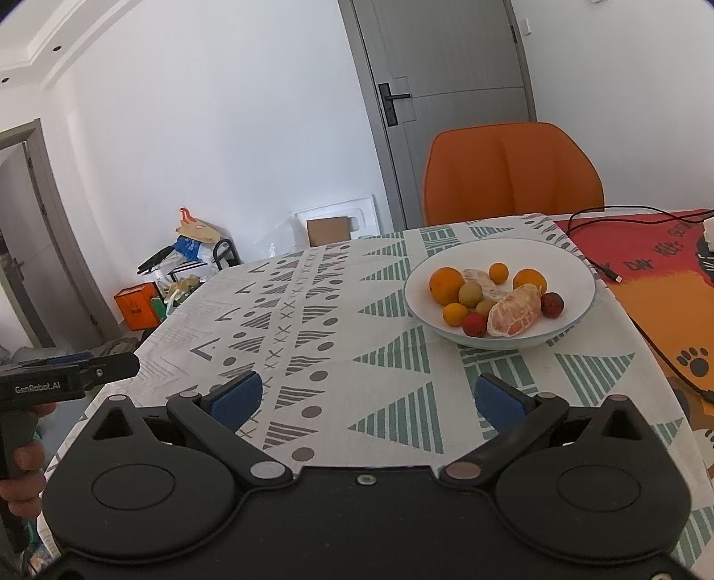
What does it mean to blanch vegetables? Boil briefly, then cool in ice water
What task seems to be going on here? Possibly picking up items from a bowl
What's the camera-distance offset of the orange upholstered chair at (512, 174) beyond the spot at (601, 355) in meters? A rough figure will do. Roughly 0.52 metres.
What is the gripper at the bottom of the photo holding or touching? Nothing
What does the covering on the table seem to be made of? Fabric, or something like it
